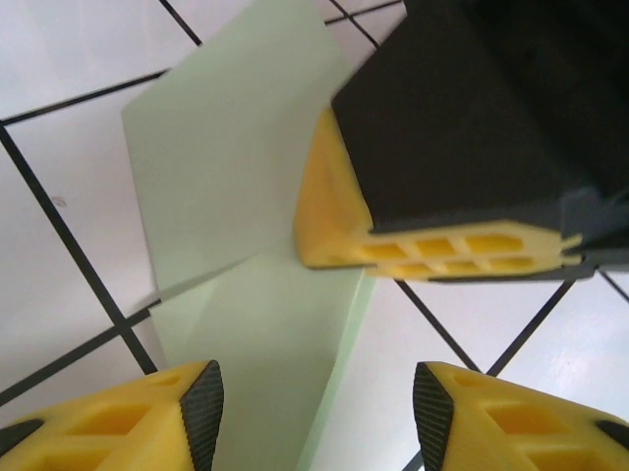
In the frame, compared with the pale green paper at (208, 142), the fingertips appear lower.
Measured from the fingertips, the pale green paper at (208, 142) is 0.121 m away.
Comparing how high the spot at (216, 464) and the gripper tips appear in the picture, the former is lower.
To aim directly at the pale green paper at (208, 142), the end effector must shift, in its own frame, up.
